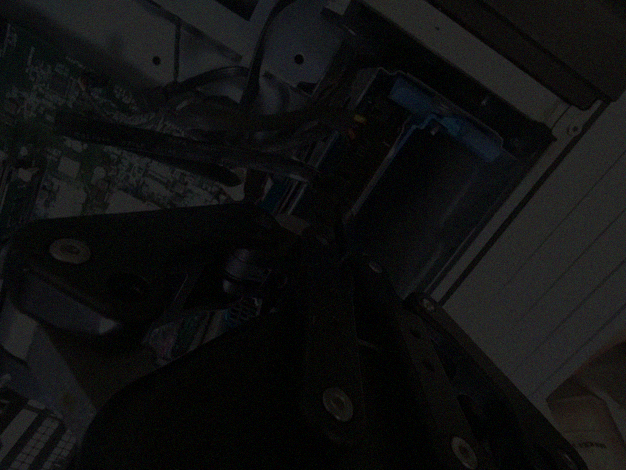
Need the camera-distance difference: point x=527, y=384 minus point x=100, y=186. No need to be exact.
5 in
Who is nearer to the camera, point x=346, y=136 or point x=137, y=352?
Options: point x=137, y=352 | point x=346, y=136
point x=137, y=352
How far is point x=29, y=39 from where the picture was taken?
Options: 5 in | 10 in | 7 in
10 in
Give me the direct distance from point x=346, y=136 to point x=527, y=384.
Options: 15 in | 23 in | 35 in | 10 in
15 in
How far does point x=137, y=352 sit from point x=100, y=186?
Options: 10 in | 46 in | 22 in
10 in
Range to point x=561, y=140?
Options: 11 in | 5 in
5 in
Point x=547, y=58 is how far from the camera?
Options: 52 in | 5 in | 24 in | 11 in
5 in
